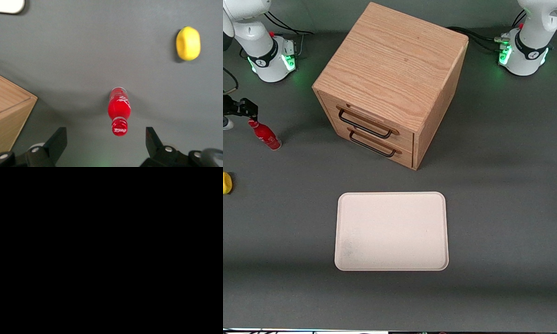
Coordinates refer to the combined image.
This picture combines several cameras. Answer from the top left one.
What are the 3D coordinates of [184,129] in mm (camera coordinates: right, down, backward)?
(226, 145, -423)

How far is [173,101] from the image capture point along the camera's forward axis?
1.317 feet

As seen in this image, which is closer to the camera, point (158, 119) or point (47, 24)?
point (47, 24)

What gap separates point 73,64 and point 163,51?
0.255m

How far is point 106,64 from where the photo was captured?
37.6cm

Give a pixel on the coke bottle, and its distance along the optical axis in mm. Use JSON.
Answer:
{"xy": [119, 110], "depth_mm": 266}

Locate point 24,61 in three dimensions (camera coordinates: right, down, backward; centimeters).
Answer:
(-25.1, -6.3, -37.4)

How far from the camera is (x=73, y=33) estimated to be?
357mm

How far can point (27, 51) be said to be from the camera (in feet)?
1.206

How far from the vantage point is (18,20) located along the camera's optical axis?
350mm

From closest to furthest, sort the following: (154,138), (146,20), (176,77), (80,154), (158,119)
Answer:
(154,138) → (146,20) → (176,77) → (158,119) → (80,154)

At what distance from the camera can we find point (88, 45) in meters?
0.363

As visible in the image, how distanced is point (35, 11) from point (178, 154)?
0.424 meters

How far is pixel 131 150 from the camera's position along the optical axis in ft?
1.443

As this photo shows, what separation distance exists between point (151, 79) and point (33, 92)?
0.350m

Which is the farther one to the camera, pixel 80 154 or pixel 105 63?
pixel 80 154

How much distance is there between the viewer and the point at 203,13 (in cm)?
34.5

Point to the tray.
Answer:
(10,5)

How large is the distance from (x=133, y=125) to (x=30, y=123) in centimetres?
32.1
